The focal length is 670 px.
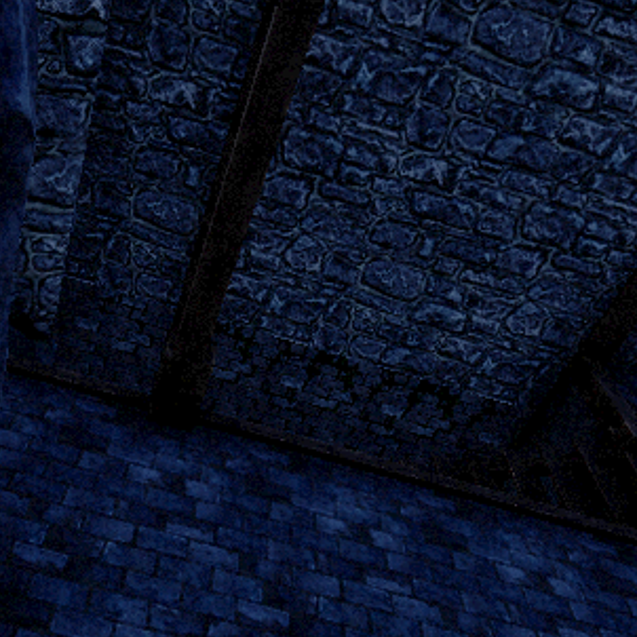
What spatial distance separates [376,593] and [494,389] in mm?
5367

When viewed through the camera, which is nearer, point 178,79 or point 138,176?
point 178,79

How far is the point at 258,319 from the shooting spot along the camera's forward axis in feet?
29.7

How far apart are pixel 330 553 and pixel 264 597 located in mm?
717

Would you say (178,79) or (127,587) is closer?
(127,587)

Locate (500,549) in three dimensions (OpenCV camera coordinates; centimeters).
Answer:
(144, 189, 581)

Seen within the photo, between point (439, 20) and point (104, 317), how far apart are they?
541 cm

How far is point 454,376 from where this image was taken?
9.67 m

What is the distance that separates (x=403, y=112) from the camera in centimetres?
777

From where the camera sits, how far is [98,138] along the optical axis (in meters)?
7.68

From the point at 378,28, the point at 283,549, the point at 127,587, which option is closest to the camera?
the point at 127,587

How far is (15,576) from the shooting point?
388cm

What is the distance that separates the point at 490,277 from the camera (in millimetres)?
8902

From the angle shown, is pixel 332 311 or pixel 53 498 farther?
pixel 332 311

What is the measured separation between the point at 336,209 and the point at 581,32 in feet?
9.99

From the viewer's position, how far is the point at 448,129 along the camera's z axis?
25.9 ft

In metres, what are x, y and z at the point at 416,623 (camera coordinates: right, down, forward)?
(0.65, 2.12, 4.83)

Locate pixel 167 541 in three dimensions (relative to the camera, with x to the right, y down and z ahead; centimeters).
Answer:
(-106, 155, 456)

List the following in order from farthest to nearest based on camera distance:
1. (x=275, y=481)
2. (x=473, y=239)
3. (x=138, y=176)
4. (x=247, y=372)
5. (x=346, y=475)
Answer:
(x=247, y=372) > (x=473, y=239) > (x=138, y=176) > (x=346, y=475) > (x=275, y=481)

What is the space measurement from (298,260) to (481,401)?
339 centimetres

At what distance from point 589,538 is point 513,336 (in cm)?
345

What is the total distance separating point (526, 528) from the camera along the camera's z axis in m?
6.16

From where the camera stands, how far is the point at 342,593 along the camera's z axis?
15.7ft
